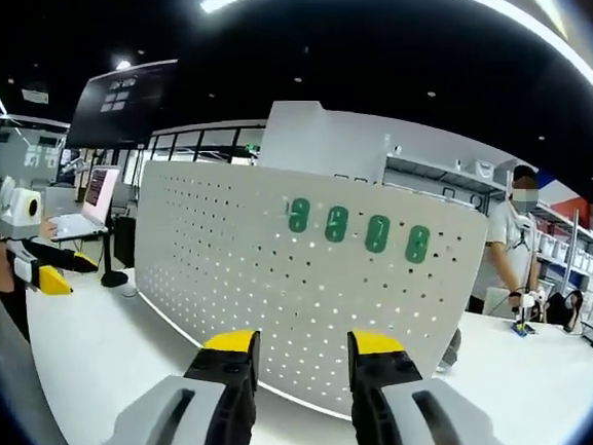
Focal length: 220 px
Compute the norm of the vector from the white pegboard at x=267, y=275 to the point at x=347, y=126. A rough figure will do. Spell it out. (Use 'N/A' if it's out of view.) two hundred eighty-six centimetres
Who's closer to the camera, the point at x=160, y=230 or the point at x=243, y=170? the point at x=243, y=170
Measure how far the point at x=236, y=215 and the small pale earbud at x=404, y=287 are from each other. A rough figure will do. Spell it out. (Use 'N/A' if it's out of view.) N/A
